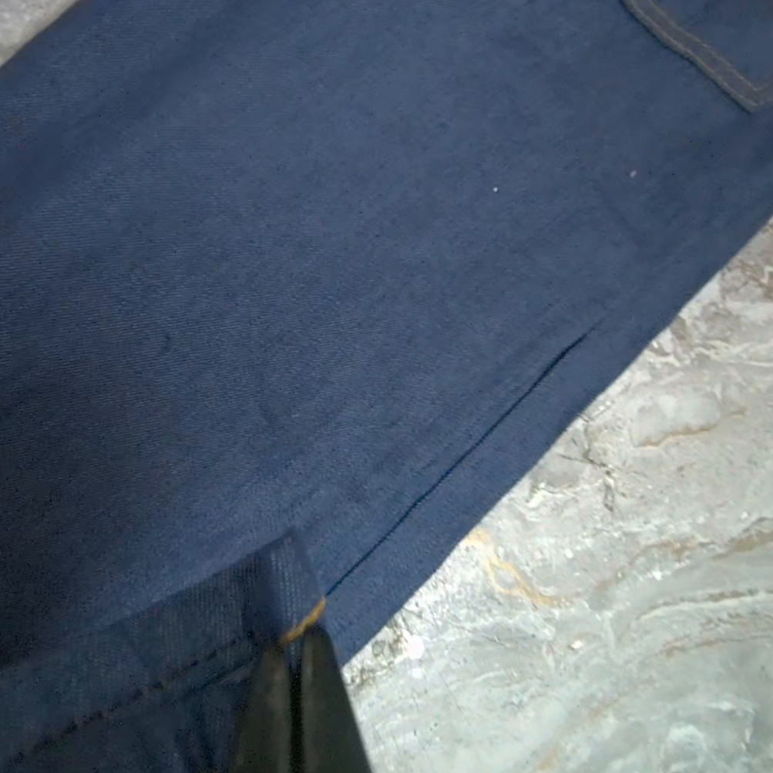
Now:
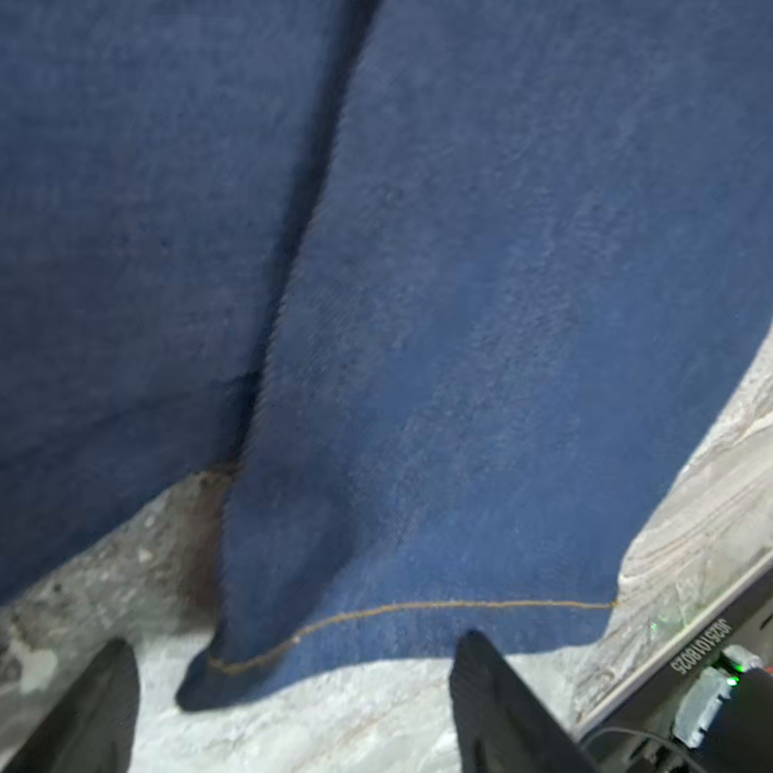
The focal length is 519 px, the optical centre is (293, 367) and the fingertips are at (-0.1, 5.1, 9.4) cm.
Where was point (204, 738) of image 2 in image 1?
[500, 699]
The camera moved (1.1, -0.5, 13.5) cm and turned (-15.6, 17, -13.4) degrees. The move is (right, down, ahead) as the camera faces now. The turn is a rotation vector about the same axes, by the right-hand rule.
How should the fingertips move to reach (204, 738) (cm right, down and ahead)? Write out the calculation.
Same point in image 1: (500, 699)
Lens distortion: small
With the camera's turn undone = (500, 699) rotated by (15.6, -17, 13.4) degrees = (270, 531)
Parallax in y = 531 − 738 = -207 px
Pixels from centre = 531 − 367 = 164 px
Depth = (focal length × move down − pixels from centre × move ahead) ÷ parallax = (519 × (-0.5) − 164 × 13.5) ÷ (-207) = (-259.5 − 2214) ÷ (-207) = -2473.5 ÷ (-207) = 11.9 cm
Right of the camera ≈ -2.0 cm
Down from the camera ≈ 8.0 cm
From the fingertips = (right, down, depth) − fingertips = (-2.0, 8.0, 11.9) − (-0.1, 5.1, 9.4) = (-1.9, 2.9, 2.5) cm
Between the fingers? no
